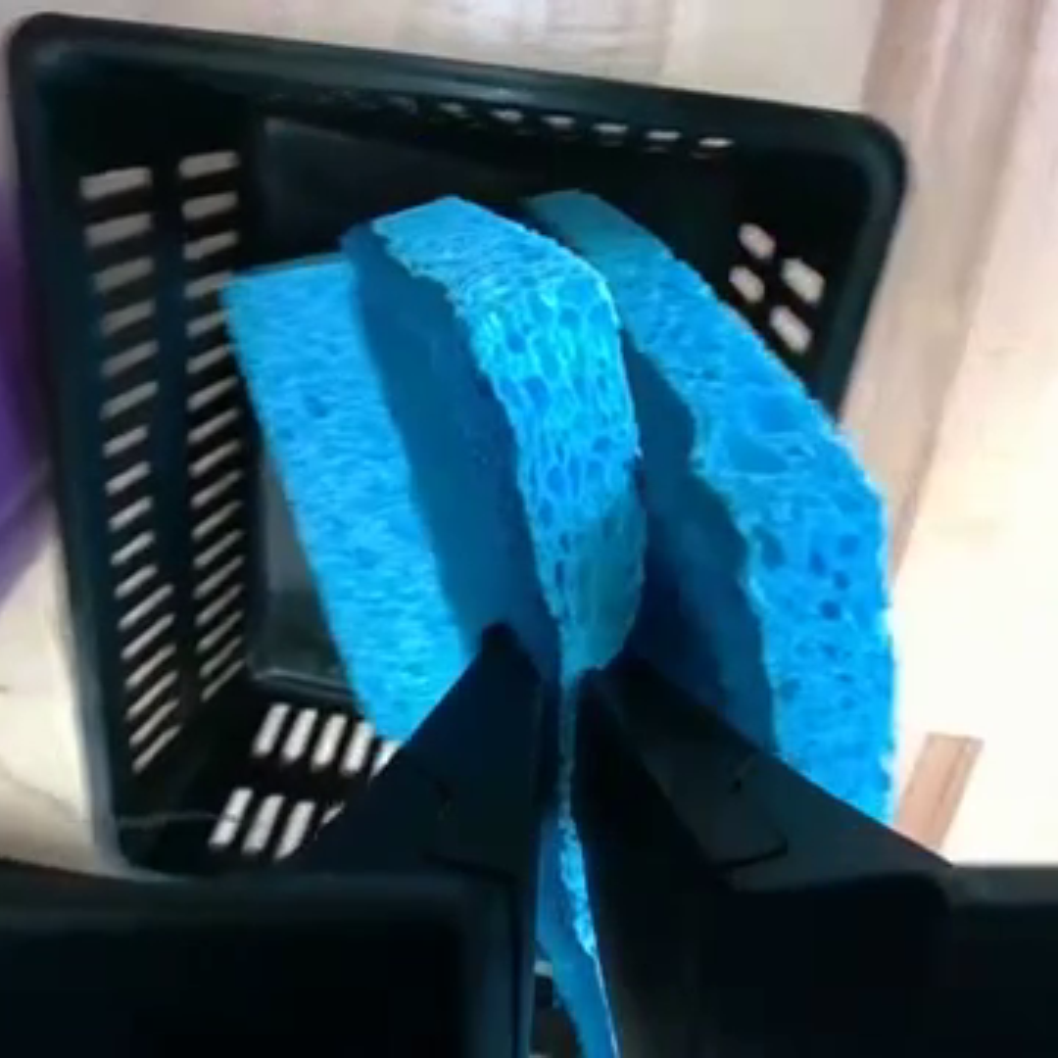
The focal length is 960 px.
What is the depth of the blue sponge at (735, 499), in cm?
8.8
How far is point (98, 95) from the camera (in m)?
0.128
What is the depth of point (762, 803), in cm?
6.6
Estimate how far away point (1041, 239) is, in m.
0.159
